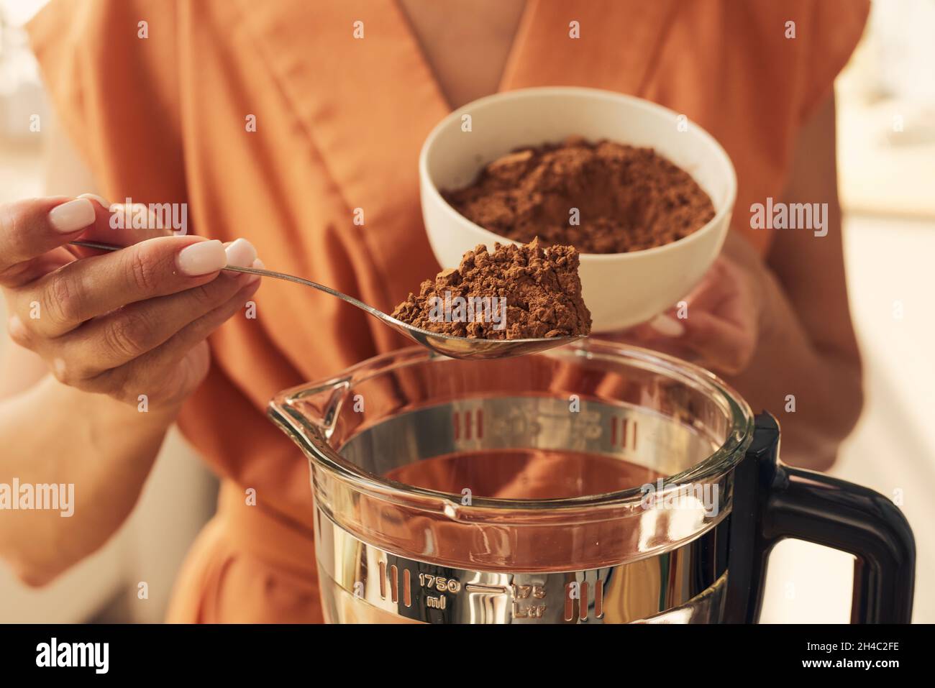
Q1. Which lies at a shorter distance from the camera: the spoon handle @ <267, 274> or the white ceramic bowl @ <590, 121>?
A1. spoon handle

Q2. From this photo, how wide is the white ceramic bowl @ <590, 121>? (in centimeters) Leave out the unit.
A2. 12.1

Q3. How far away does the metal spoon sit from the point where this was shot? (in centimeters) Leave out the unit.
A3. 44.2

